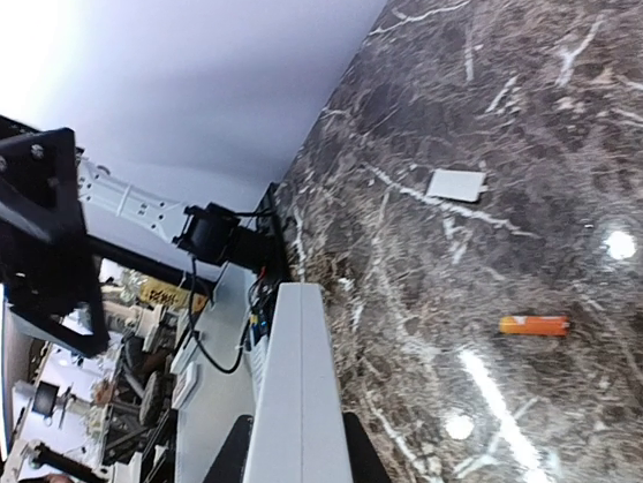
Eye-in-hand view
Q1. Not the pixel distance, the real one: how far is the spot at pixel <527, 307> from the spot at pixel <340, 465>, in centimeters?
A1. About 19cm

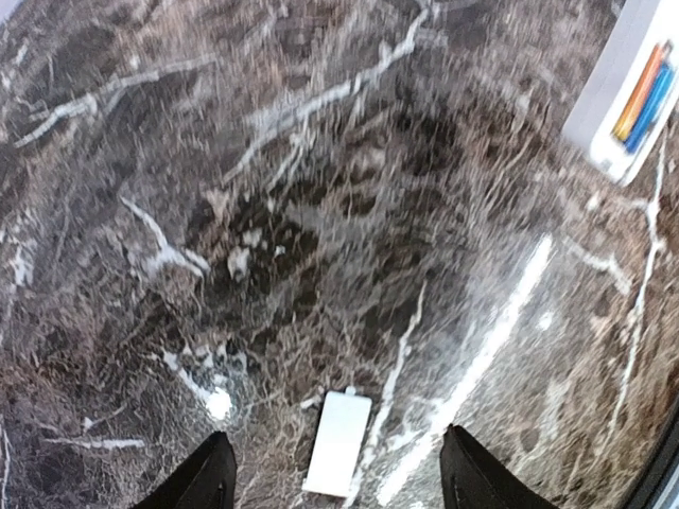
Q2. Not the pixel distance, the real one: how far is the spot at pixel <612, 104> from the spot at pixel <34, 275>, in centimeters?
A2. About 31cm

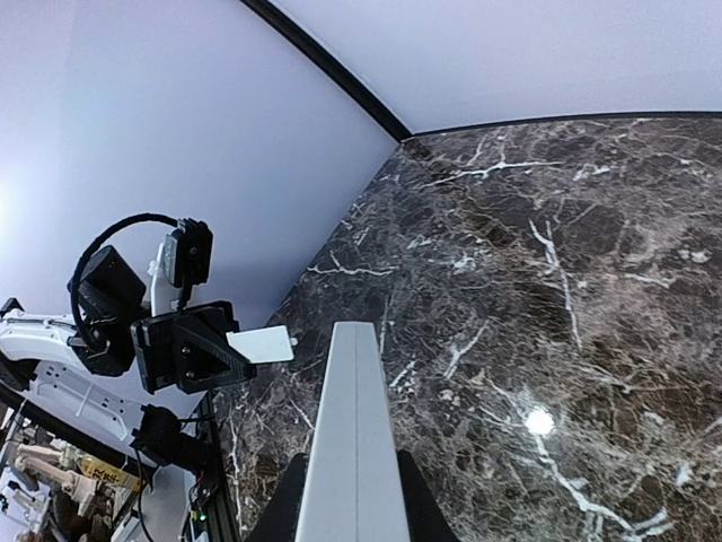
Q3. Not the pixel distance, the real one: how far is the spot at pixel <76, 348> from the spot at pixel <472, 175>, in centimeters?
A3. About 56cm

